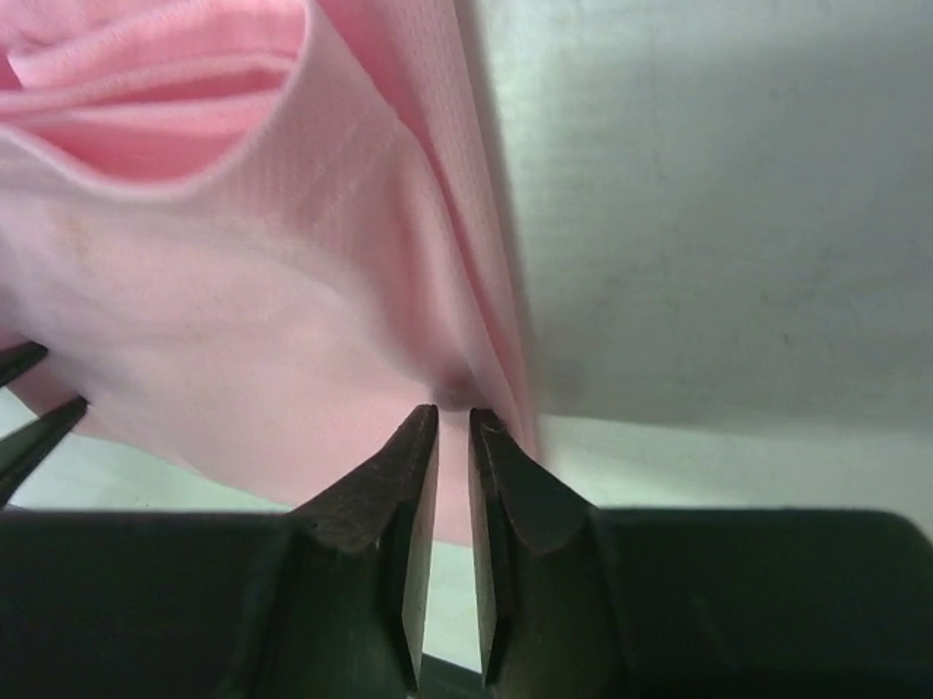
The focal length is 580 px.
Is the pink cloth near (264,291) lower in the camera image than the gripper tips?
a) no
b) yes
a)
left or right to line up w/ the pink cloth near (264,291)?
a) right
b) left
b)
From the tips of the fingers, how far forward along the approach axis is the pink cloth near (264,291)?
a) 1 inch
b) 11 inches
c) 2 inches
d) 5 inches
a)
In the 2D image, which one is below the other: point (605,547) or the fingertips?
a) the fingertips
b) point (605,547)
b)
